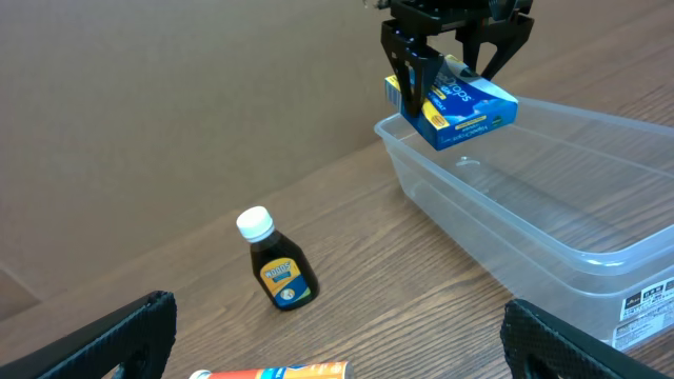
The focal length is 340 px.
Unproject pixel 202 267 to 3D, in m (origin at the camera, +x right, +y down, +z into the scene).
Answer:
(-0.194, 0.110, 0.487)

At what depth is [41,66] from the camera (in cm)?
45.5

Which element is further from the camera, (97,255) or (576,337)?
(97,255)

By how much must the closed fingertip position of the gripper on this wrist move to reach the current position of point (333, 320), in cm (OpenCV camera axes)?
(-0.4, 8.8, 22.5)

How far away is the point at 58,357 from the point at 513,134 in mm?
414

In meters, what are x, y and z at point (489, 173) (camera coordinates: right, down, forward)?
(0.188, -0.022, 0.426)

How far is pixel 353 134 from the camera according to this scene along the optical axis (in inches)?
24.57

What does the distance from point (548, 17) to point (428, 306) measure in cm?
64.3

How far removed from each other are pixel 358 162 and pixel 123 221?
1.331 feet

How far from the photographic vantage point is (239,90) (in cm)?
54.0

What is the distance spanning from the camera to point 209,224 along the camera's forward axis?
23.60 inches

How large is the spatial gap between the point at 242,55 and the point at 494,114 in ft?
1.312

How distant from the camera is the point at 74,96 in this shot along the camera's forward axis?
47.9 cm

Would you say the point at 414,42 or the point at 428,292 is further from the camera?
the point at 428,292

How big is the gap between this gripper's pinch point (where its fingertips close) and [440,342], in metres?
0.203

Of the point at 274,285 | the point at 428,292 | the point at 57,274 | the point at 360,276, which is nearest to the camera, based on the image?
the point at 428,292

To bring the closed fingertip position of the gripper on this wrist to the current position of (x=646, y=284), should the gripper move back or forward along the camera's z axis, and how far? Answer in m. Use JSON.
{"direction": "forward", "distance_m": 0.089}

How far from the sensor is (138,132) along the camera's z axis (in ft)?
1.707

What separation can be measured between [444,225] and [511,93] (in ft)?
1.241

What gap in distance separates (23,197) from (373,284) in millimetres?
543

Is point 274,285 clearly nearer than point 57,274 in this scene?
Yes

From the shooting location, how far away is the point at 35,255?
545 millimetres

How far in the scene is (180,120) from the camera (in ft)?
1.744

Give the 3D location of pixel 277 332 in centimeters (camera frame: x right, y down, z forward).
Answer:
(-6.0, 13.8, 33.3)

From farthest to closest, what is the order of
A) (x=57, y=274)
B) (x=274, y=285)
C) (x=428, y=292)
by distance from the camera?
(x=57, y=274)
(x=274, y=285)
(x=428, y=292)

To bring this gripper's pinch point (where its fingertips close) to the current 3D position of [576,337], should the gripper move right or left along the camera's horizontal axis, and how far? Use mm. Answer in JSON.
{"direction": "right", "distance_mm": 50}

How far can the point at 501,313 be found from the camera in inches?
10.41
